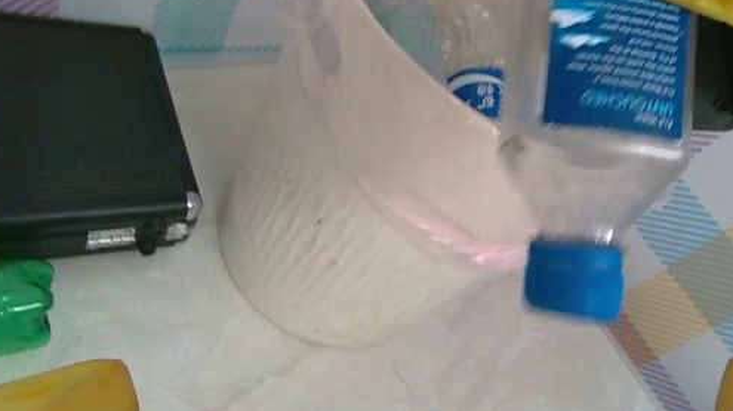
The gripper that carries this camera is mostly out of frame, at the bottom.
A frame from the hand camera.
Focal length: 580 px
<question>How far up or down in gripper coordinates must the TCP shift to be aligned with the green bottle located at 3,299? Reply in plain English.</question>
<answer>In the gripper's frame, the vertical correction needed to align with the green bottle located at 3,299 is 15.2 cm down.</answer>
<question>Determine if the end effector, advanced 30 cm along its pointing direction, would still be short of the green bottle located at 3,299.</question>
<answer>No</answer>
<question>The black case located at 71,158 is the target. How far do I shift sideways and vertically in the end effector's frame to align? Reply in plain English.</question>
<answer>The in-plane displacement from the gripper axis to the black case located at 71,158 amounts to 25.3 cm left and 10.2 cm down.</answer>
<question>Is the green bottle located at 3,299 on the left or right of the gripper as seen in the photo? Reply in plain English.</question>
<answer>Relative to the gripper, the green bottle located at 3,299 is on the left.</answer>
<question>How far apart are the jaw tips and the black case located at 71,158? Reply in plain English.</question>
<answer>From the fingertips, the distance to the black case located at 71,158 comes to 41.5 cm.</answer>
